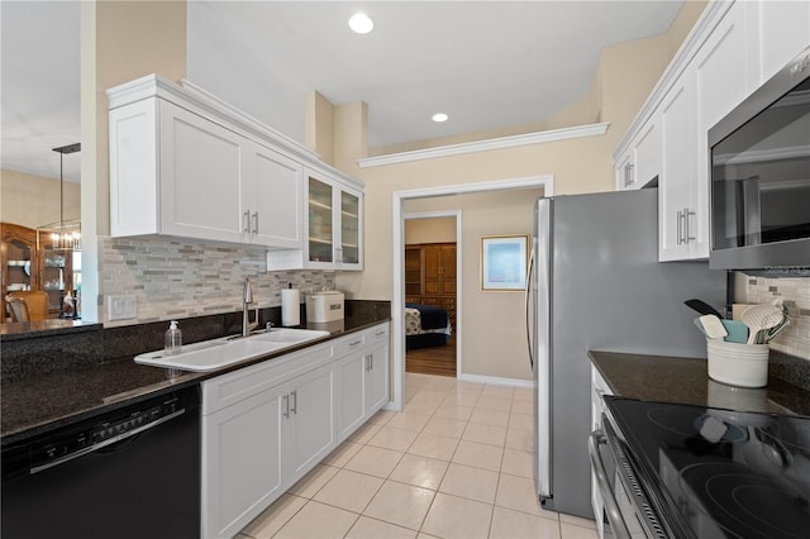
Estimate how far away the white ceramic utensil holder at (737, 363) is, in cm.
127.3
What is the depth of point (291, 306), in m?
2.71
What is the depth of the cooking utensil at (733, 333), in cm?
132.0
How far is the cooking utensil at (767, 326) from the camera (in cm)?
127.0
